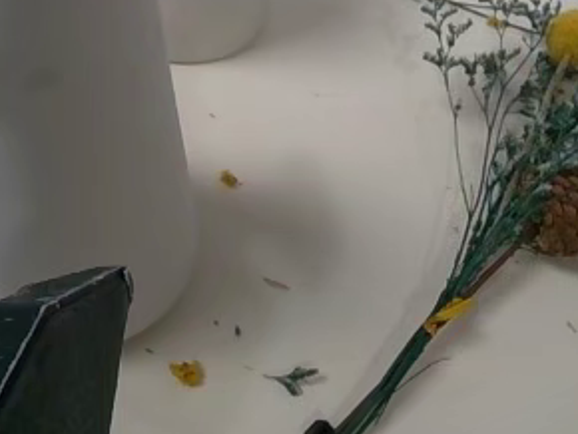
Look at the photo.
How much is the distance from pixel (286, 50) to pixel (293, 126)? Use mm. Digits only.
49

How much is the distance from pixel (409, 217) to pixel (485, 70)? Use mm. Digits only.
103

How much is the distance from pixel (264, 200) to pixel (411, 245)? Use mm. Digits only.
61

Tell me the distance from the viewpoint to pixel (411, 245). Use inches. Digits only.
12.2

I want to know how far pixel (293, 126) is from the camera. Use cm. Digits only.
34.3

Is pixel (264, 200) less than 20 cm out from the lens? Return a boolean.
False

